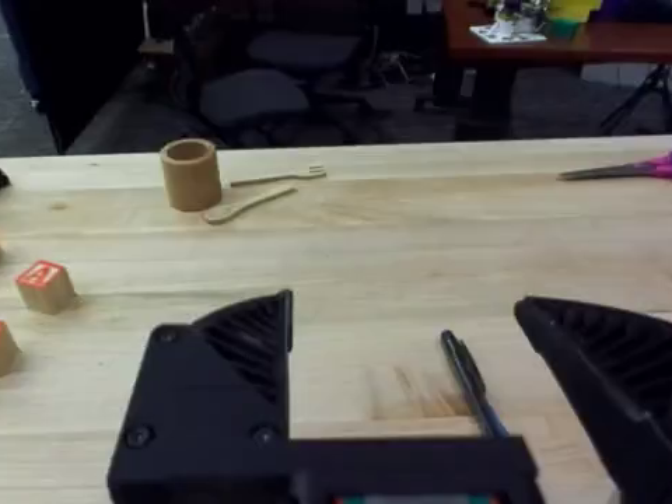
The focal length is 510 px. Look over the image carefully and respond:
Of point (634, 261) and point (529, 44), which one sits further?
point (529, 44)

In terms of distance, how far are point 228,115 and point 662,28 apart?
1.32 metres

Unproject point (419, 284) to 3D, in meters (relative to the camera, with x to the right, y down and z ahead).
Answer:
(0.068, 0.027, 0.427)

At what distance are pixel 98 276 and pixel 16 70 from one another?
3347 mm

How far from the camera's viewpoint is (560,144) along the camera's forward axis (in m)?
0.61

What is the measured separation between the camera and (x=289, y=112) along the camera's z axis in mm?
1687

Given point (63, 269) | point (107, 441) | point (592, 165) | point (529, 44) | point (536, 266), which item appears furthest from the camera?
point (529, 44)

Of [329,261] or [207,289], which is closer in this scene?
[207,289]

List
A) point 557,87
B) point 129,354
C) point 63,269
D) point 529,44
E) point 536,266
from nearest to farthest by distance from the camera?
point 129,354 < point 63,269 < point 536,266 < point 529,44 < point 557,87

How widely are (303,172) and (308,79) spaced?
4.428 ft

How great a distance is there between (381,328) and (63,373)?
0.23 meters

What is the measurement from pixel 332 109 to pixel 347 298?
244.6 cm

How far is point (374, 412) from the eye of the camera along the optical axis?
337mm

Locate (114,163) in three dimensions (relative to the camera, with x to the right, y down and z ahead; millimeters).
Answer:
(-254, -102, 567)

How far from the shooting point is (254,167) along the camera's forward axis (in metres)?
0.56

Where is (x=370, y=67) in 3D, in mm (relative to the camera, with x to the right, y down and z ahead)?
(191, -1053, 2955)

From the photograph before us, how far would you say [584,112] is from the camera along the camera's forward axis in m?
2.68

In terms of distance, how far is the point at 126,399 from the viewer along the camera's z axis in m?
0.34

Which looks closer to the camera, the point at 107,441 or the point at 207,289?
the point at 107,441

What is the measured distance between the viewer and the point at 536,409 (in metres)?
0.34

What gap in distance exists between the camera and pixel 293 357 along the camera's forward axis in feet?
1.21

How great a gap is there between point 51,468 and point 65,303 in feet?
0.47

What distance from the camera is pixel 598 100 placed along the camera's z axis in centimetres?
280.0
